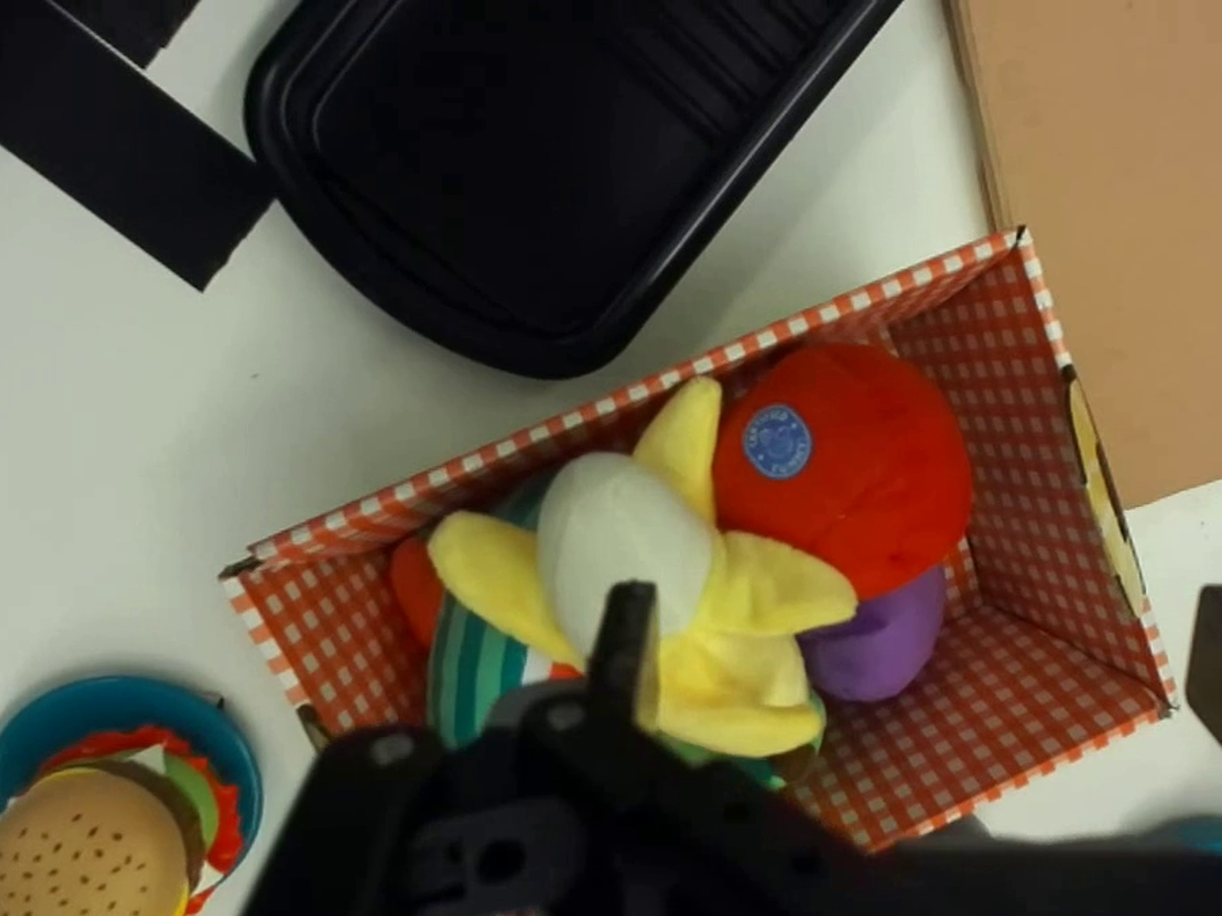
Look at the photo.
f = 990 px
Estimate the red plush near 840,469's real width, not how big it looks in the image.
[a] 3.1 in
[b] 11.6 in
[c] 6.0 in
a
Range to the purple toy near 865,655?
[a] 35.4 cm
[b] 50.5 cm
a
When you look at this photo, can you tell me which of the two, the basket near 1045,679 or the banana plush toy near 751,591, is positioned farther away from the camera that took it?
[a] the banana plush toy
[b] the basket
b
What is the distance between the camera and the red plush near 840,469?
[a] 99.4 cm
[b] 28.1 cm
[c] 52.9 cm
b
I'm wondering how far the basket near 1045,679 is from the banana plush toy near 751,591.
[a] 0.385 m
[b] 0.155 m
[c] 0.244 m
b
